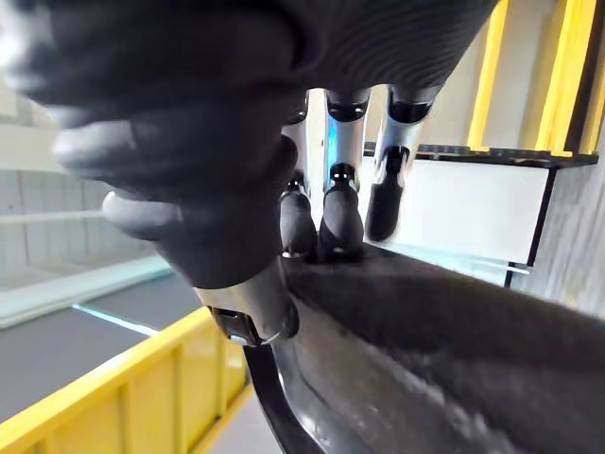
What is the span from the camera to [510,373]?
9.5cm

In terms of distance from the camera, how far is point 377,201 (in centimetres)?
16.3

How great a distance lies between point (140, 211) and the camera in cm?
6.6

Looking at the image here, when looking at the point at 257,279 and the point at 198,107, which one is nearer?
the point at 198,107

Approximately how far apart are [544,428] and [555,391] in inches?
0.48

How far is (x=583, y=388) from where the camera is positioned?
0.086 m

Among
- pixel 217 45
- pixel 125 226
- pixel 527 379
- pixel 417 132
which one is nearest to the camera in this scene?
pixel 217 45

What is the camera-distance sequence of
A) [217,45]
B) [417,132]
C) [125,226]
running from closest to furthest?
[217,45]
[125,226]
[417,132]

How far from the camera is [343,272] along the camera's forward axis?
0.412ft

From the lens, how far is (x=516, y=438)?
0.288 ft

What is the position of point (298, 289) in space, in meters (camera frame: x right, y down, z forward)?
(0.001, 0.022, 0.118)

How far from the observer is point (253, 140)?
6.2 centimetres

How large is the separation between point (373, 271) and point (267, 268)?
5.8 centimetres

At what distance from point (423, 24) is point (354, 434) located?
0.529ft

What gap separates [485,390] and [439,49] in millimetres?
107

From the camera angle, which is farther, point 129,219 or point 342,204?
point 342,204

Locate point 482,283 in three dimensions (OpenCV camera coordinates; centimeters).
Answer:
(7.6, 1.9, 11.7)

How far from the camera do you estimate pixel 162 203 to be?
0.065 m

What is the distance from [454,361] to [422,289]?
28 mm

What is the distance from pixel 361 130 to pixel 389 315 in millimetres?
85

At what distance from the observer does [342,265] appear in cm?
12.8

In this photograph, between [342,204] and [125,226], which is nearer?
[125,226]

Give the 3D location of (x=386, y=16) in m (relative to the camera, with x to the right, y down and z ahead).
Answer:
(0.020, -0.048, 0.062)
